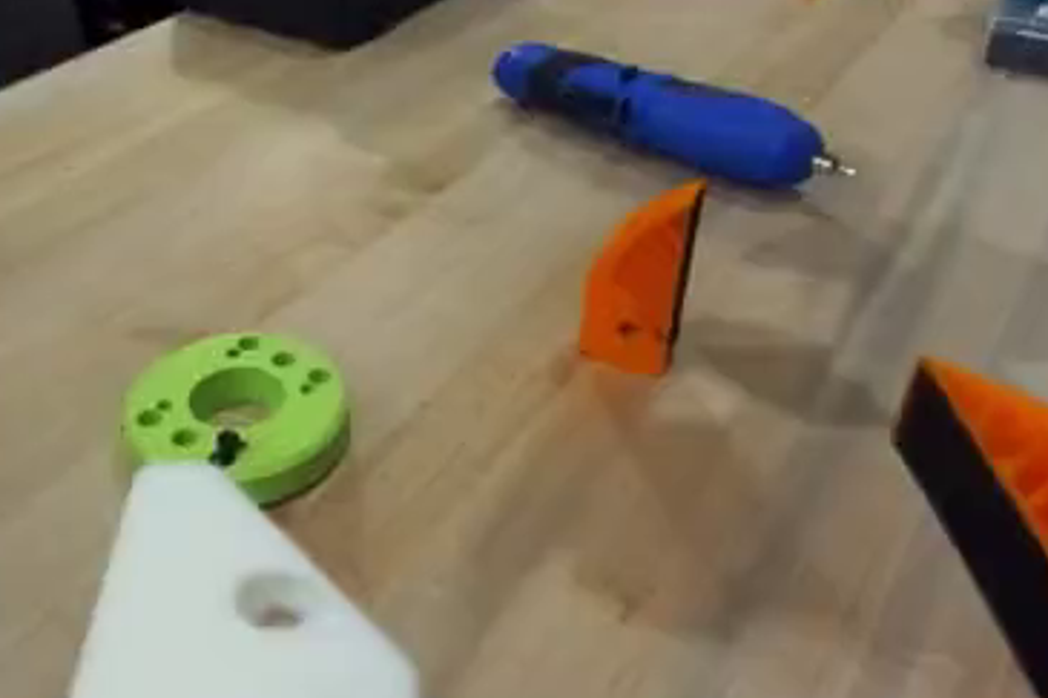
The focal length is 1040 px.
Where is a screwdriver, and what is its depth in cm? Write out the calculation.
Position in the image: (661, 110)
Endpoints: (492, 75), (840, 164)
Apparent size = √((840 - 492)² + (164 - 75)²) = 359 px
Real size ≈ 21.4 cm
Depth = focal length × real size / apparent size = 1040 × 21.4 / 359 = 62.0 cm
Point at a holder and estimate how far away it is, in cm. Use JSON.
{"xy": [167, 420], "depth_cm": 40.4}
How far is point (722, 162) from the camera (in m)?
0.569
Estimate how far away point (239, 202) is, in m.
0.575
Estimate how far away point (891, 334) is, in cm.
47.8
